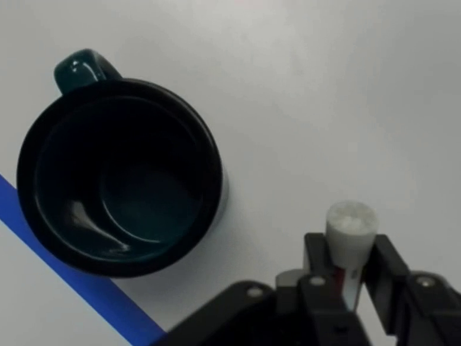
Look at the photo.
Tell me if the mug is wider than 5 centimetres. yes
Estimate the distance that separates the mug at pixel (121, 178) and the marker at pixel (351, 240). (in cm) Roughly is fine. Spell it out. twenty centimetres
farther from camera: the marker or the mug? the mug
